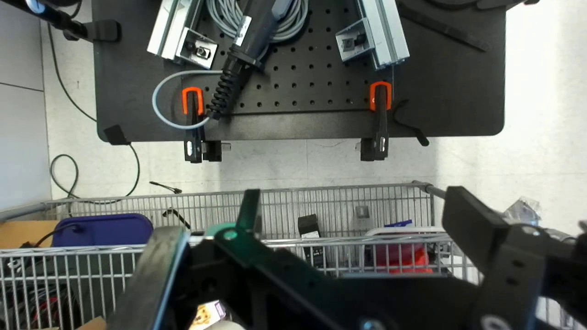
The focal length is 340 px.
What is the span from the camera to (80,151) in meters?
1.38

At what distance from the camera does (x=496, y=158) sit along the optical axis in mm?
1269

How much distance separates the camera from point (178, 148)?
52.46 inches

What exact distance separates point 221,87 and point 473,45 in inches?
14.02

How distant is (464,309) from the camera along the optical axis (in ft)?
0.27

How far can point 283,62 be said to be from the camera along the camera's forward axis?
484 millimetres

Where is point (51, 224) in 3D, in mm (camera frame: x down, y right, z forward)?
(190, -769, 1073)

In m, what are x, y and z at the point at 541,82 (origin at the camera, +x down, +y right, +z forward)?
(-0.305, 0.926, 1.252)

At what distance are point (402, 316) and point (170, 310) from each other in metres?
0.06

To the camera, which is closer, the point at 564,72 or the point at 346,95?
the point at 346,95

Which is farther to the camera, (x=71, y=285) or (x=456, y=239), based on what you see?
(x=71, y=285)

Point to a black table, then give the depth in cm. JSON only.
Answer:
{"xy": [312, 123], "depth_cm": 49.4}

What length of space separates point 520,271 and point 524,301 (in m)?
0.01

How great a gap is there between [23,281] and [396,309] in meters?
0.73

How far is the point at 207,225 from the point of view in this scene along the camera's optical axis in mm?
1324

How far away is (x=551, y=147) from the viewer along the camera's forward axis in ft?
4.14

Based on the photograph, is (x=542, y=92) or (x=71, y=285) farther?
(x=542, y=92)

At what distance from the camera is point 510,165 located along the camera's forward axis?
4.164 ft
